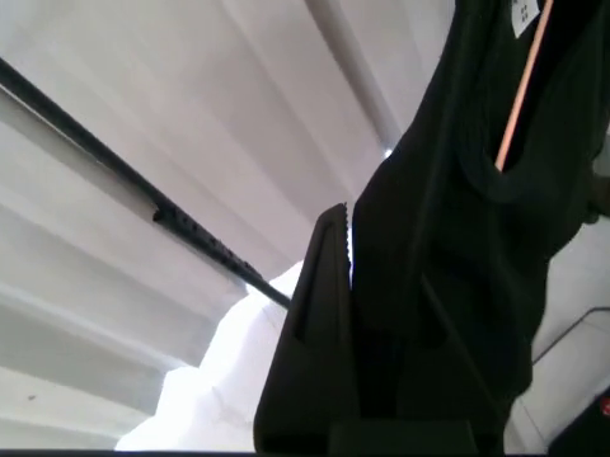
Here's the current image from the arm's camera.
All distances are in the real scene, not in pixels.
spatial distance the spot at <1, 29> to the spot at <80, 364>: 858 mm.
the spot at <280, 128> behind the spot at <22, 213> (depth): 162 mm.
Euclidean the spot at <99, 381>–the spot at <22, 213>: 596 mm.
